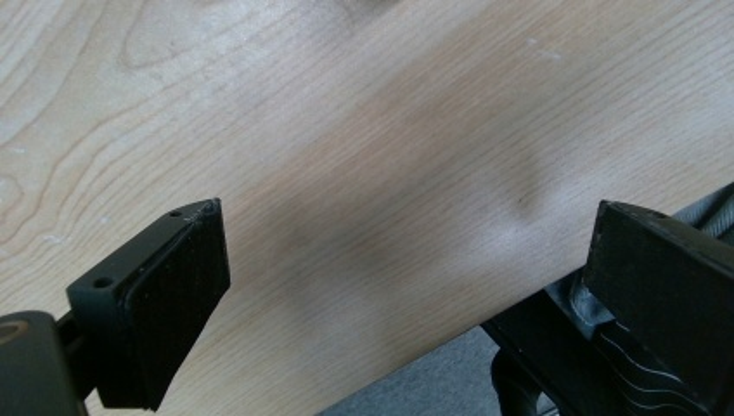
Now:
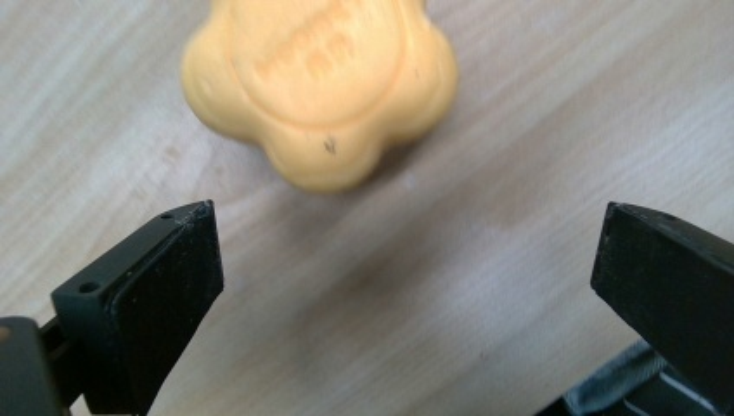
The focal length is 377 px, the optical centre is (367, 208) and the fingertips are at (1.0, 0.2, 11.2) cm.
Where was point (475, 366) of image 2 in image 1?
[509, 212]
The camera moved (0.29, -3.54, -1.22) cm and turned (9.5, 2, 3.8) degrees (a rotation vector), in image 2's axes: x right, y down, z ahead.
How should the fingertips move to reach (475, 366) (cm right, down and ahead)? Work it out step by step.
Same point in image 1: (509, 212)
Lens distortion: small
Corrected for the turn = (509, 212) rotated by (-9.5, -2, -3.8) degrees = (498, 266)
Shift in y = 266 - 366 = -100 px
Pixels from centre = 266 - 208 = 58 px
Depth = (focal length · move down - pixels from centre · move ahead) / shift = (377 · (-3.54) - 58 · (-1.22)) / (-100) = (-1334.58 - (-70.76)) / (-100) = -1263.82 / (-100) = 12.6 cm
Right of the camera = (x - centre x) · depth / focal length = (475 - 367) · 12.6 / 377 = 3.6 cm
Down from the camera = (y - centre y) · depth / focal length = (366 - 208) · 12.6 / 377 = 5.3 cm
From the fingertips = (right, down, depth) - fingertips = (3.6, 5.3, 12.6) - (1.0, 0.2, 11.2) = (2.6, 5.1, 1.4) cm
Between the fingers? no
